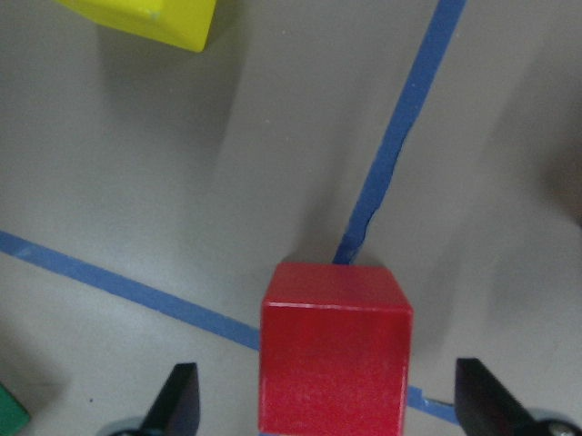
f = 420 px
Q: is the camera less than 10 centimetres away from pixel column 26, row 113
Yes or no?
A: No
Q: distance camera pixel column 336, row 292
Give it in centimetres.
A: Approximately 15 centimetres
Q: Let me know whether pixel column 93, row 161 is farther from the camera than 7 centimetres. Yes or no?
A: Yes
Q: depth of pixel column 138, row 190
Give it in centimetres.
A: Approximately 18 centimetres
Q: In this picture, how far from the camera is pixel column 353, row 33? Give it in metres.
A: Approximately 0.17 metres
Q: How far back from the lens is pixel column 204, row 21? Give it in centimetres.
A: Approximately 16 centimetres
